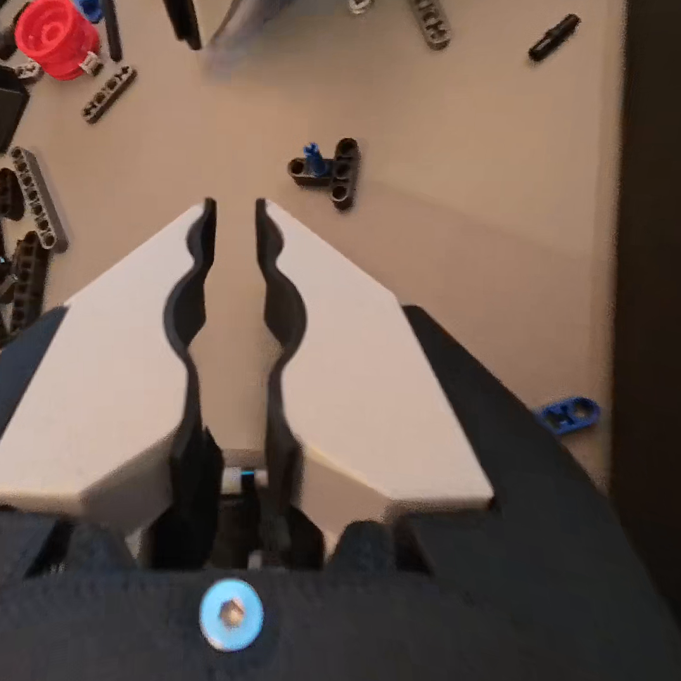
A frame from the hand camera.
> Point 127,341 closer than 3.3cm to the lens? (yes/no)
no
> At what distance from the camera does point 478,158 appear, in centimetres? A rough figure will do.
Its depth is about 17cm.
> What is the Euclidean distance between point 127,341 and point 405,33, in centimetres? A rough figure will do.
It's about 16cm.
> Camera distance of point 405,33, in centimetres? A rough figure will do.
About 18cm from the camera.
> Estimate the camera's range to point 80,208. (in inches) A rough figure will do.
It's 8in away.
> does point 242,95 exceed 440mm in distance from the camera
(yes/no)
no
